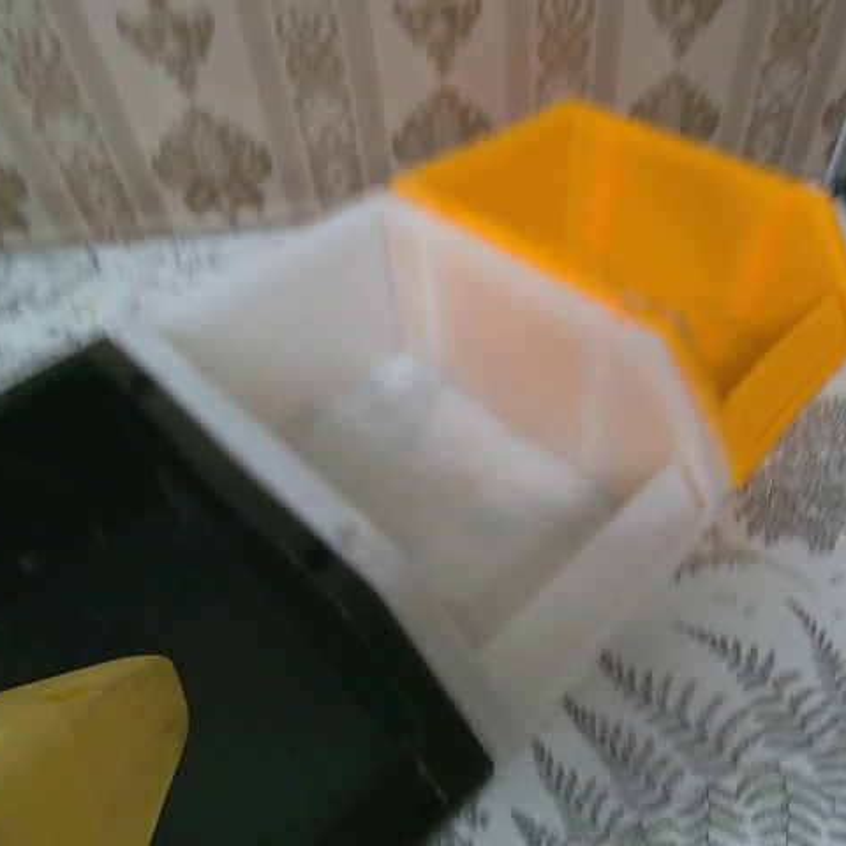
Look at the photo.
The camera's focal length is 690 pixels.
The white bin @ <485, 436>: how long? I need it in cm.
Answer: 18
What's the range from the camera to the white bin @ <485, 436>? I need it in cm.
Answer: 30
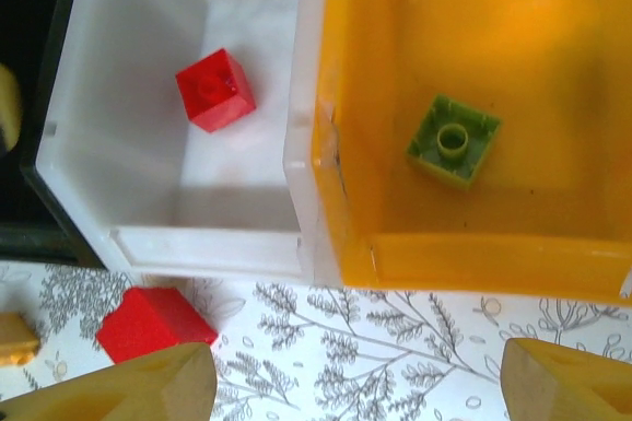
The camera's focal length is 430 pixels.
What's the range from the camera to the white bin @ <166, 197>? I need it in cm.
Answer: 23
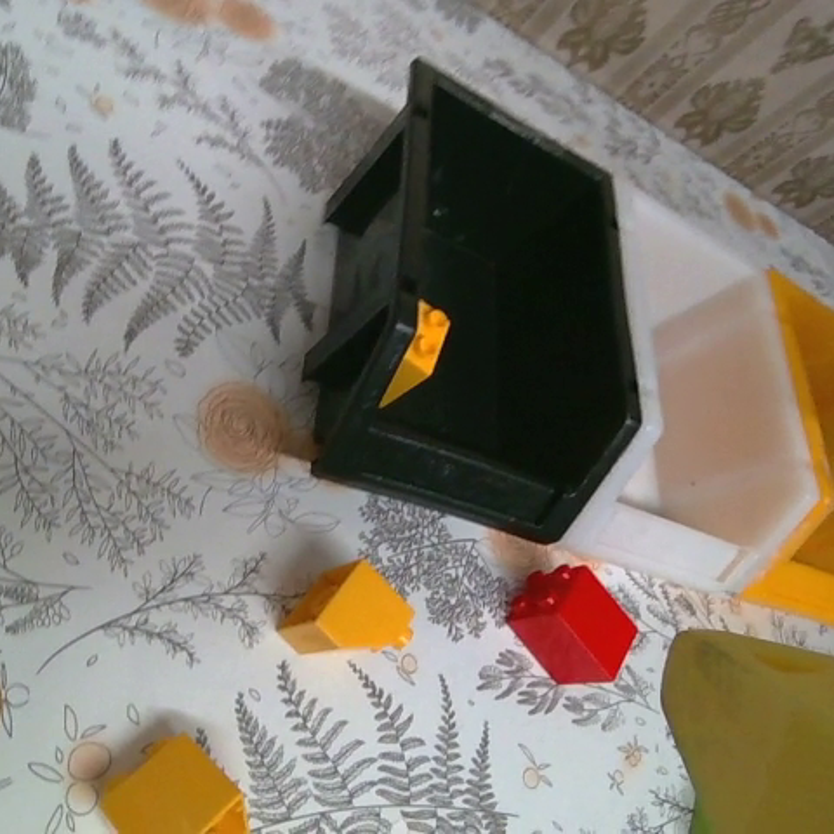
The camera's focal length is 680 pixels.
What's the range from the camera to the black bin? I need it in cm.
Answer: 36
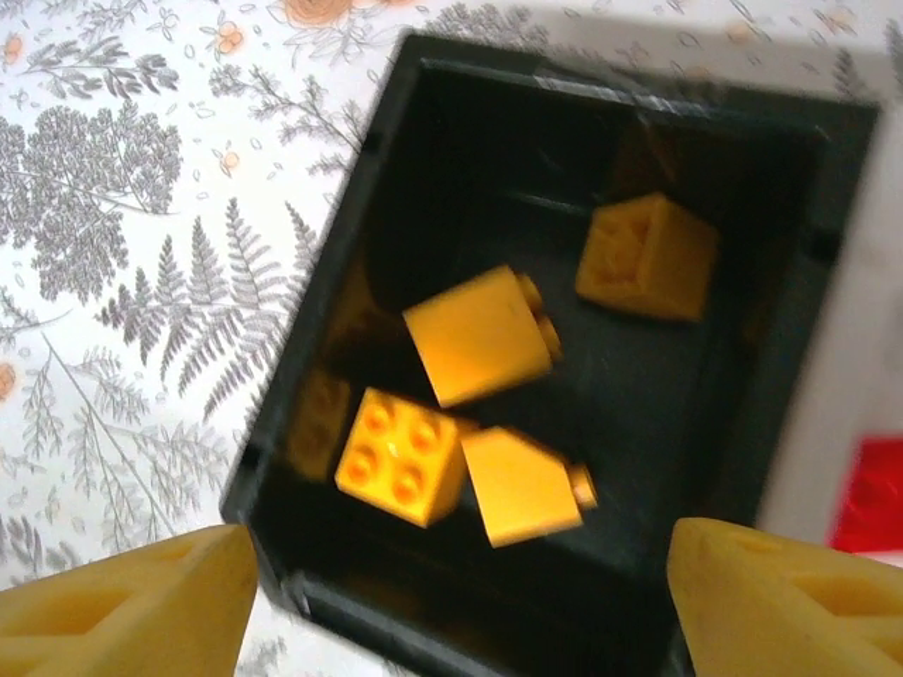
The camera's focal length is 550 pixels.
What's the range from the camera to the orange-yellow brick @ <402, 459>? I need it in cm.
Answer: 17
